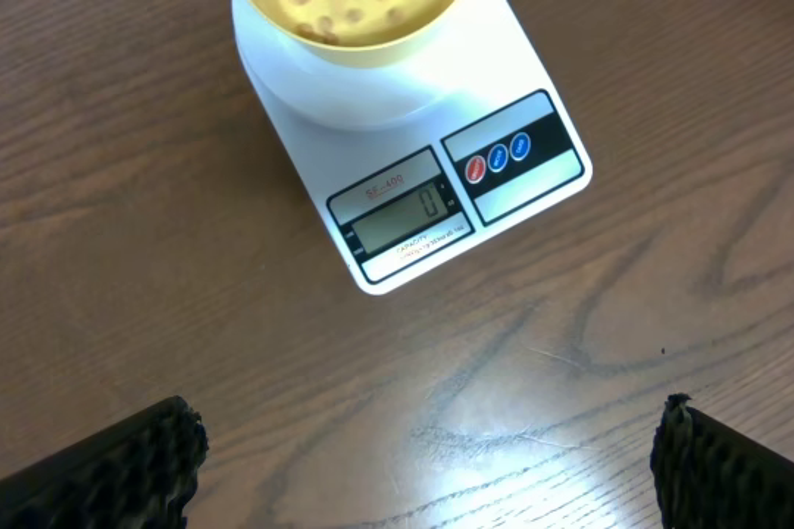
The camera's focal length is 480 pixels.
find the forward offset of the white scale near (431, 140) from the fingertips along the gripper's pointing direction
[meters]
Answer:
In the gripper's forward direction, the gap from the tips to the white scale near (431, 140) measures 0.201 m.
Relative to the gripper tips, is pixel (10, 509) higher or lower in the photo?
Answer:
Pixel (10, 509) is lower in the photo.
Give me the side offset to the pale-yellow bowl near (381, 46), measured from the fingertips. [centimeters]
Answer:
The horizontal offset in the image from the tool tip to the pale-yellow bowl near (381, 46) is 2.2 cm left.
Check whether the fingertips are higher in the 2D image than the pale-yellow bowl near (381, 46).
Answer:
No.
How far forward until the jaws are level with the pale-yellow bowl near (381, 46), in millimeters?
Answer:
The remaining forward travel before the fingers are even with the pale-yellow bowl near (381, 46) is 159 mm.
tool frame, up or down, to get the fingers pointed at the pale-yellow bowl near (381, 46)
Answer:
In the tool frame, the vertical direction toward the pale-yellow bowl near (381, 46) is up.
